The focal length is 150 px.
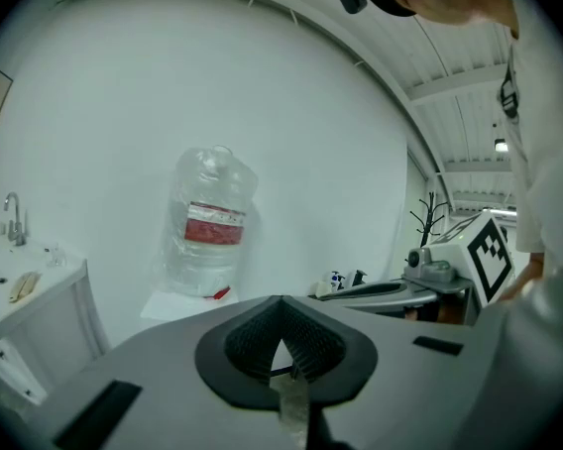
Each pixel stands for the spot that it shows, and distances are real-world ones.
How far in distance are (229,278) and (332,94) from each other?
4.036ft

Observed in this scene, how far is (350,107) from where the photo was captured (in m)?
0.88

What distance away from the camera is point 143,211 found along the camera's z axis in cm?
45.6

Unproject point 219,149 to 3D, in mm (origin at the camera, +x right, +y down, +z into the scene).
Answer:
(-191, -237, 417)

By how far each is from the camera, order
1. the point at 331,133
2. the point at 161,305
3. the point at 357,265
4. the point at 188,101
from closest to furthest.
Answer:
the point at 161,305
the point at 188,101
the point at 331,133
the point at 357,265

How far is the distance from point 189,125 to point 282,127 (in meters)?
0.43

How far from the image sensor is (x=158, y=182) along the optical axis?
47.2cm

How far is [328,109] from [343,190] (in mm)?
535

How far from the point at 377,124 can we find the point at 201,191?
145.9 centimetres

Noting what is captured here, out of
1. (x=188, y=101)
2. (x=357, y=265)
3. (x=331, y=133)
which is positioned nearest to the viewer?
(x=188, y=101)

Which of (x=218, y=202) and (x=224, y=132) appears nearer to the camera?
(x=218, y=202)

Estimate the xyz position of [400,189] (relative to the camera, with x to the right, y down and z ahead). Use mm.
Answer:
(1180, -353, 1239)

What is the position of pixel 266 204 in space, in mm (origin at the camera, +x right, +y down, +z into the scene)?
(-70, -93, 675)

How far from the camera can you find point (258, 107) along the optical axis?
2.019ft

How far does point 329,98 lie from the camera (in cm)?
79.6

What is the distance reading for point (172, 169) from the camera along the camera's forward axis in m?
0.49

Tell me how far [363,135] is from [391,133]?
535mm

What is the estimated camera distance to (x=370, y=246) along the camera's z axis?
1.05 metres

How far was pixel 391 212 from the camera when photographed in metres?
1.17

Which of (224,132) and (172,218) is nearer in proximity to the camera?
(172,218)

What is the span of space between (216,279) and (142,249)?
378 millimetres

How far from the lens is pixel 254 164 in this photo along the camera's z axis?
0.64 m

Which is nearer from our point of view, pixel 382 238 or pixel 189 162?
pixel 189 162
